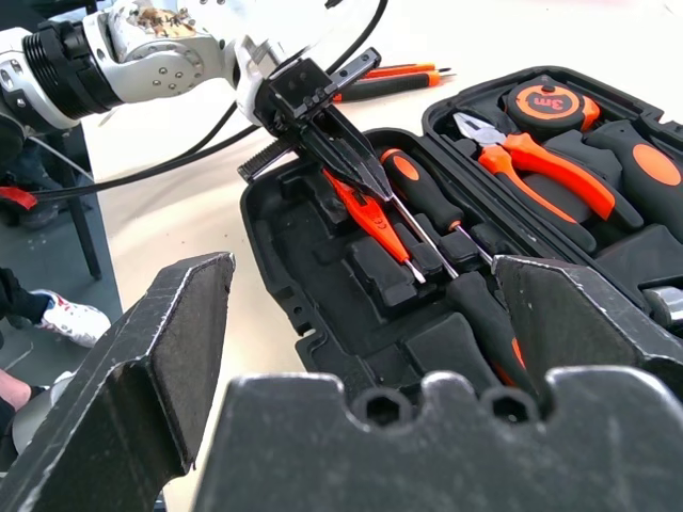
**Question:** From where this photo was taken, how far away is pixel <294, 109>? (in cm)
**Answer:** 25.4

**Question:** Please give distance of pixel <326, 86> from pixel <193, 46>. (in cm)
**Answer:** 9.7

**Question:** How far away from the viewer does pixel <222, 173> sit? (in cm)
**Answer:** 36.5

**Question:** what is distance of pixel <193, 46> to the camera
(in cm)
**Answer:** 27.6

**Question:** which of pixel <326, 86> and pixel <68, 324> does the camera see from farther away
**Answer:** pixel <68, 324>

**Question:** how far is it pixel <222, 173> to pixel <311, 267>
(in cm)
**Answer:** 14.3

